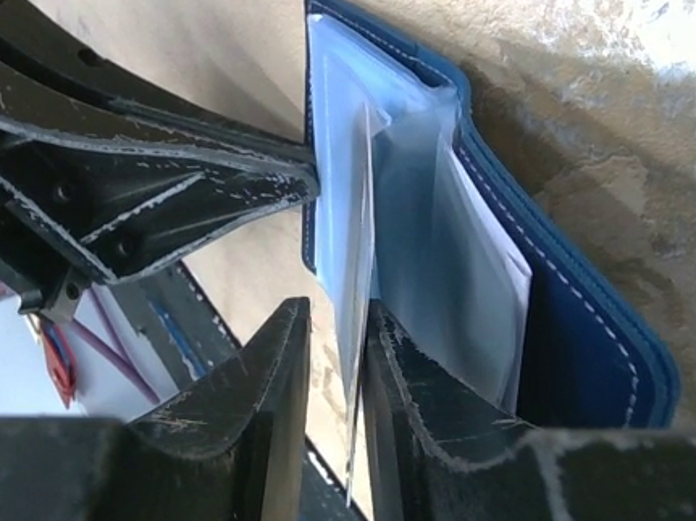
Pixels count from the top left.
Prompt: How far is pixel 233,426 from where the picture was taken, in cm?
Response: 7.5 centimetres

Prompt: Report the depth value at the card holder at pixel 583,321. Give it in cm.
Response: 11.4 centimetres

Prompt: distance camera pixel 661,62
Give it in cm.
Response: 11.6 centimetres

Prompt: Which one is more distant from the lens: pixel 139,195 or pixel 467,436?
Response: pixel 139,195

Prompt: Straight-line distance, pixel 150,265 to the card holder at pixel 583,321, in cm?
Response: 15.1 centimetres

Prompt: How far is pixel 150,265 from where the picture was taken, in cm?
Response: 21.7 centimetres

